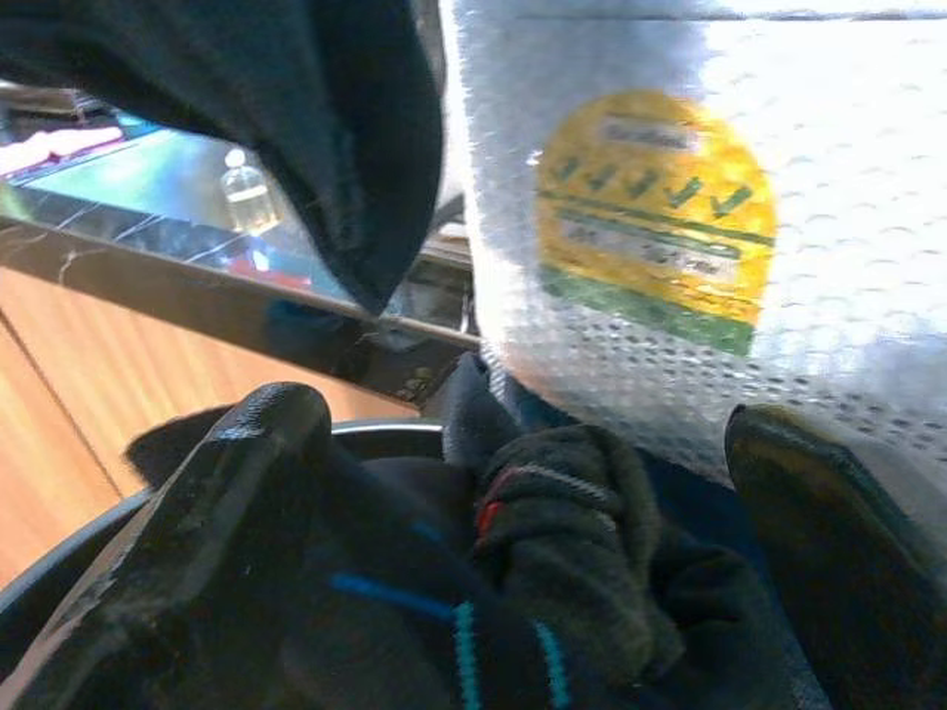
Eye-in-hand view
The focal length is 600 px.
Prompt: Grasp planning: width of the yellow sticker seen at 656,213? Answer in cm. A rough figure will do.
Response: 8 cm

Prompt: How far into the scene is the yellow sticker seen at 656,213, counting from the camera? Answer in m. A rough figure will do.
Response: 0.19 m

